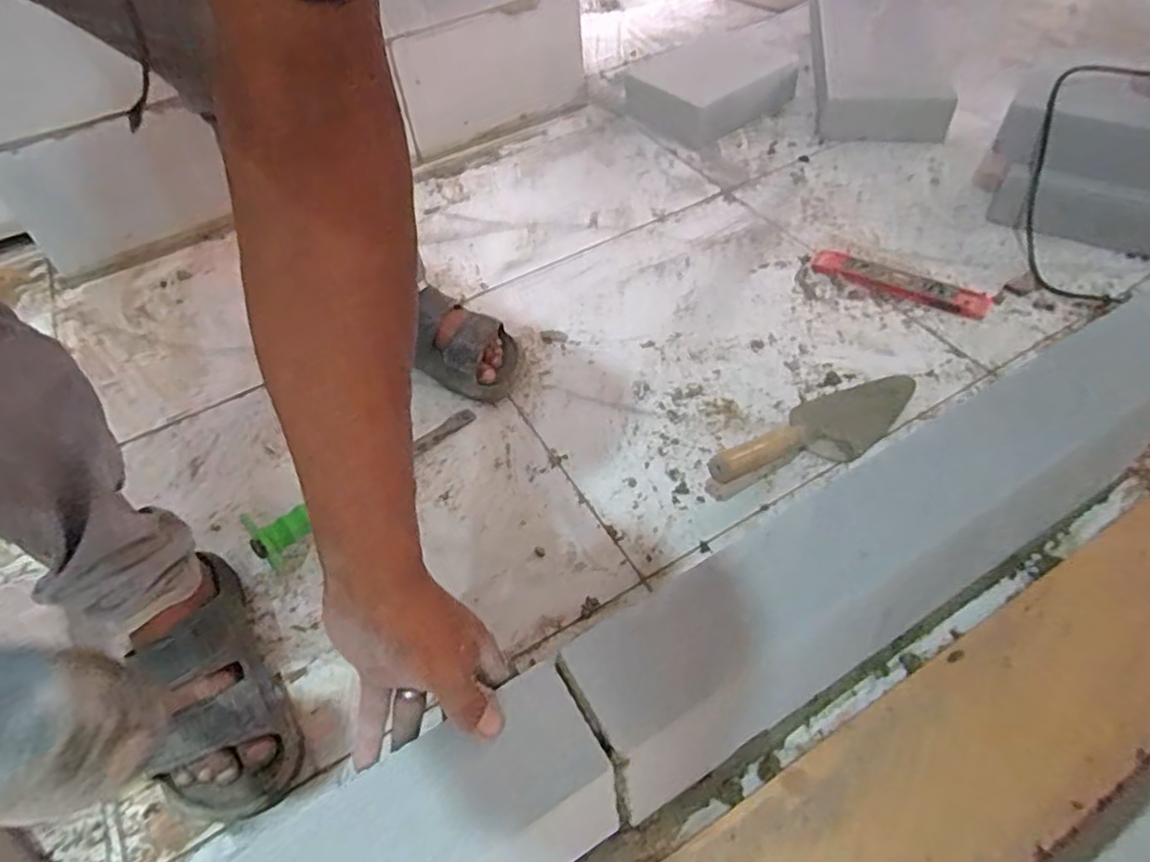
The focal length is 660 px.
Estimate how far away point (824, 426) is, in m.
0.706
